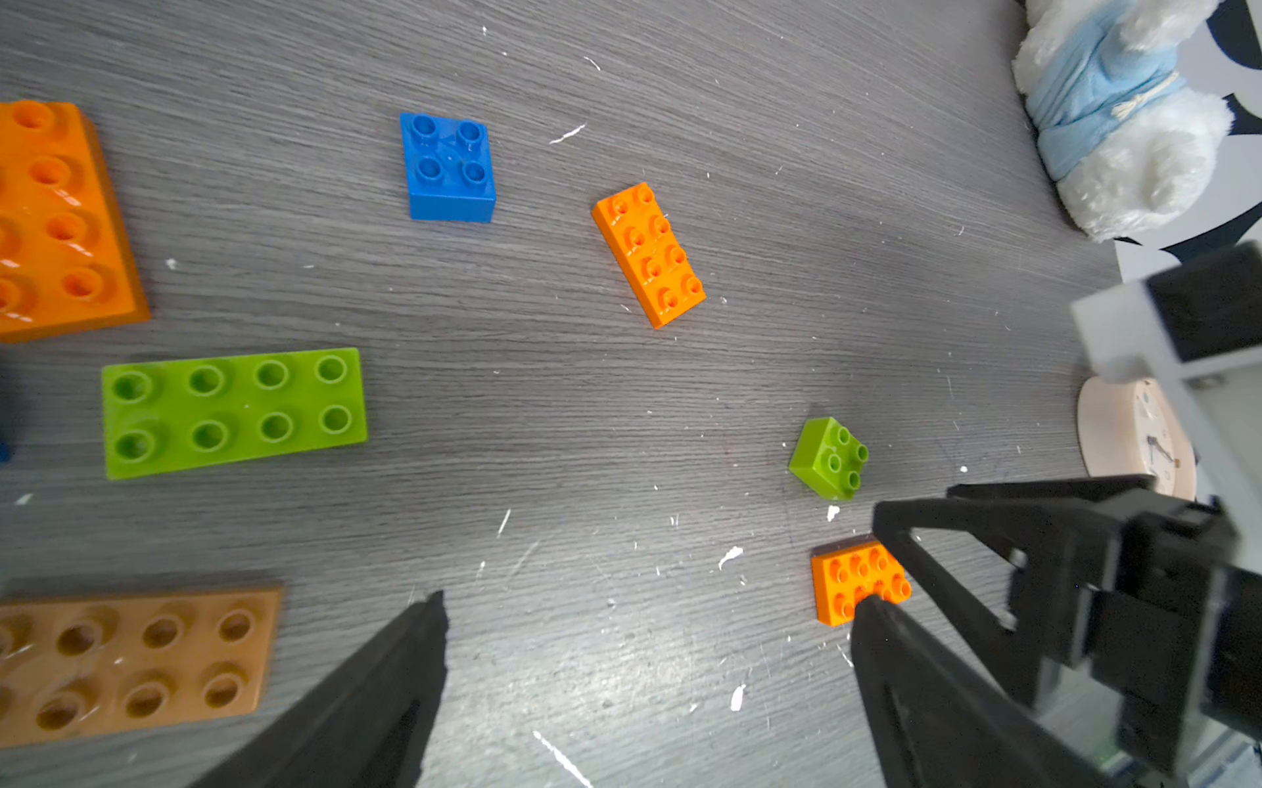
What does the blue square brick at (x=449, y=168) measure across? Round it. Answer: About 3cm, judging by the image.
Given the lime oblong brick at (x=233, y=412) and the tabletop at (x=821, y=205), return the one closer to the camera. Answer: The nearer one is the lime oblong brick.
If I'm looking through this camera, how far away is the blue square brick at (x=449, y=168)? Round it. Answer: The camera is 17cm from the blue square brick at (x=449, y=168).
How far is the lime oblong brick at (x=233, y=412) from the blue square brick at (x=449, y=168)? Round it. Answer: approx 11cm
